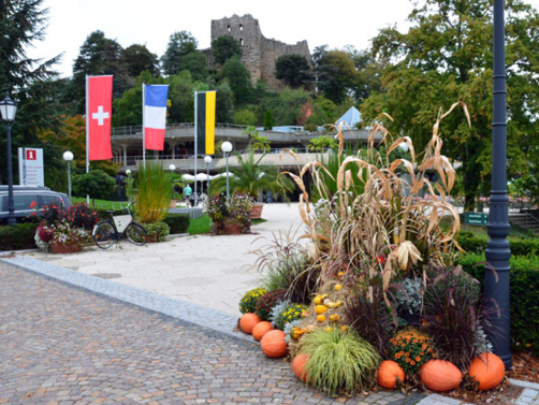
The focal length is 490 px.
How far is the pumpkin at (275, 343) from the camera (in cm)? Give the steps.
Opposite edges: (274, 329), (274, 358)
Real span ≈ 24.5 cm
Span in the image = 358 - 329 = 29 px
Depth = focal length · real span / span in the image = 490 · 24.5 / 29 = 414.0 cm
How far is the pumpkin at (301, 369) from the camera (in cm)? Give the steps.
Opposite edges: (303, 353), (299, 380)
Real span ≈ 19.9 cm
Span in the image = √((303 - 299)² + (380 - 353)²) = 27 px
Depth = focal length · real span / span in the image = 490 · 19.9 / 27 = 361.1 cm
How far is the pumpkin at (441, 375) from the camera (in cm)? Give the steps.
Opposite edges: (419, 375), (462, 375)
Real span ≈ 29.6 cm
Span in the image = 462 - 419 = 43 px
Depth = focal length · real span / span in the image = 490 · 29.6 / 43 = 337.3 cm
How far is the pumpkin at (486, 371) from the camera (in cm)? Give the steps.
Opposite edges: (486, 352), (486, 390)
Real span ≈ 27.0 cm
Span in the image = 390 - 352 = 38 px
Depth = focal length · real span / span in the image = 490 · 27.0 / 38 = 348.2 cm
